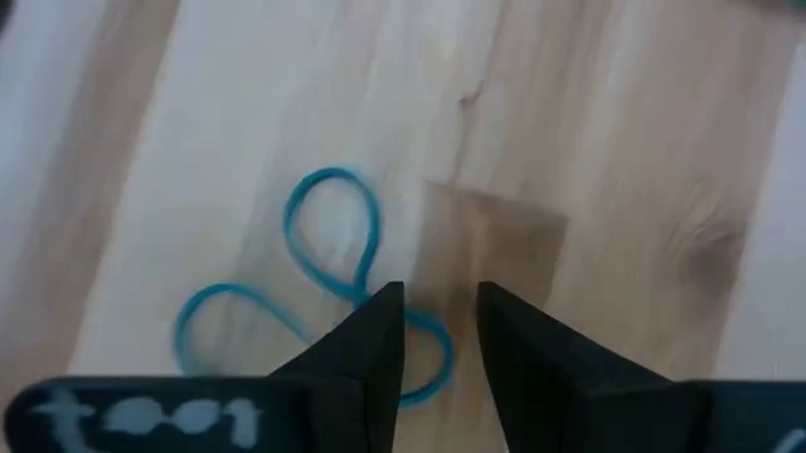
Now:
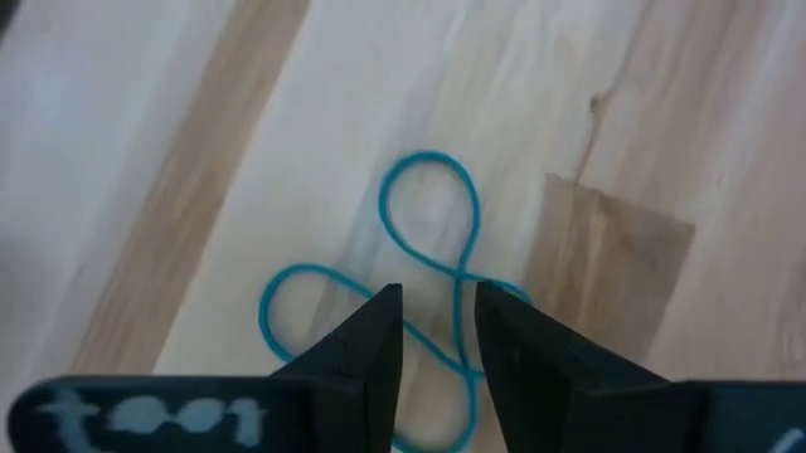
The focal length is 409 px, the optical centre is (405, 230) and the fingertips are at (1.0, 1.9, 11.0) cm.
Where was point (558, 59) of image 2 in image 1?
[427, 62]
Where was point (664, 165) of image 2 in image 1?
[534, 161]
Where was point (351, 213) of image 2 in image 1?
[241, 231]
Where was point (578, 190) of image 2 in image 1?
[457, 193]
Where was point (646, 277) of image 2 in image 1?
[527, 273]
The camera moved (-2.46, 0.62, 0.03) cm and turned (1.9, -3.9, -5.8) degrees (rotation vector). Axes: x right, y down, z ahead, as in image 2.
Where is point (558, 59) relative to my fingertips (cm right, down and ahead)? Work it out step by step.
In image 1: (427, 62)
Lens distortion: small
With the camera's turn undone = (427, 62) rotated by (-1.9, 3.9, 5.8) degrees = (471, 81)
Shift in x = 471 - 558 = -87 px
Pixels from centre = 471 - 405 = 66 px
Depth = (focal length · move right - pixels from centre · move ahead) / shift = (409 · (-2.46) - 66 · 0.03) / (-87) = (-1006.14 - 1.98) / (-87) = -1008.12 / (-87) = 11.6 cm
Right of the camera = (x - centre x) · depth / focal length = (558 - 405) · 11.6 / 409 = 4.3 cm
Down from the camera = (y - centre y) · depth / focal length = (59 - 230) · 11.6 / 409 = -4.8 cm
From the fingertips = (right, down, depth) - fingertips = (4.3, -4.8, 11.6) - (1.0, 1.9, 11.0) = (3.3, -6.7, 0.6) cm
Would the fingertips close on that exact spot? no
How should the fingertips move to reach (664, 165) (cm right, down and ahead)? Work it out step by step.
In image 1: (534, 161)
Lens distortion: small
With the camera's turn undone = (534, 161) rotated by (-1.9, 3.9, 5.8) degrees = (570, 188)
Shift in x = 570 - 664 = -94 px
Pixels from centre = 570 - 405 = 165 px
Depth = (focal length · move right - pixels from centre · move ahead) / shift = (409 · (-2.46) - 165 · 0.03) / (-94) = (-1006.14 - 4.95) / (-94) = -1011.09 / (-94) = 10.8 cm
Right of the camera = (x - centre x) · depth / focal length = (664 - 405) · 10.8 / 409 = 6.8 cm
Down from the camera = (y - centre y) · depth / focal length = (165 - 230) · 10.8 / 409 = -1.7 cm
From the fingertips = (right, down, depth) - fingertips = (6.8, -1.7, 10.8) - (1.0, 1.9, 11.0) = (5.8, -3.6, -0.2) cm
Would the fingertips close on that exact spot? no
